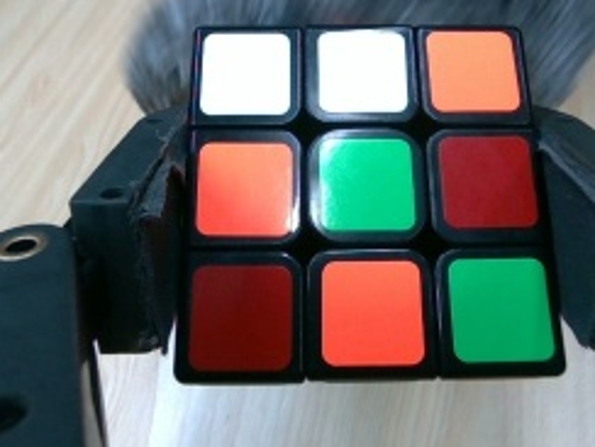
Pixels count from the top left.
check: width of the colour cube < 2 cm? Nope
